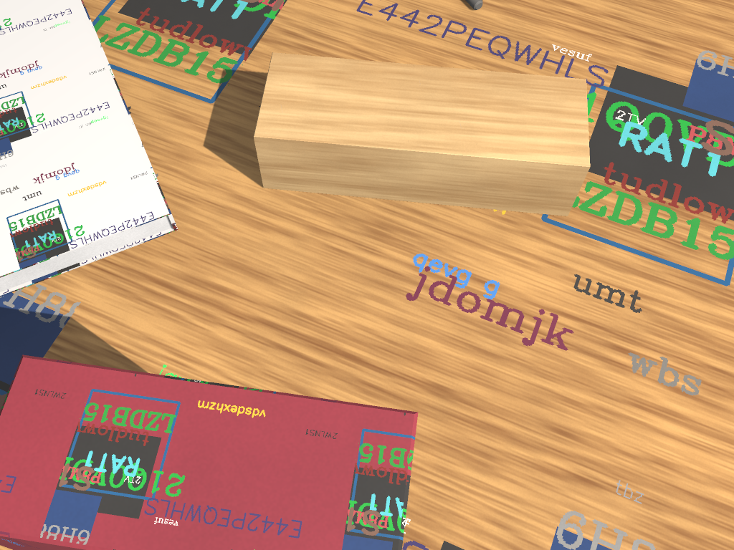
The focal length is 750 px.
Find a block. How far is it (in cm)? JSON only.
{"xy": [423, 134], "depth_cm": 37.4}
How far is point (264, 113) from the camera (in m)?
0.379
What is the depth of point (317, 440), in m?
0.156
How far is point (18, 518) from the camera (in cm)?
14.8
